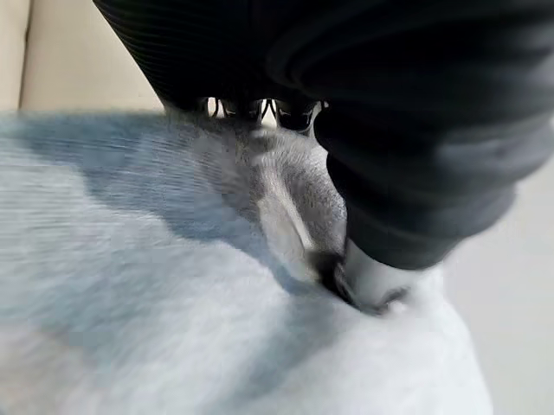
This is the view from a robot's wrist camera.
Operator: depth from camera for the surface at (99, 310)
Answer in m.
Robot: 0.070m
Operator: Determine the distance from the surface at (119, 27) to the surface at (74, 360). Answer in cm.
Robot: 8.5cm
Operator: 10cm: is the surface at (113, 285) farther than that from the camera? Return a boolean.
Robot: False
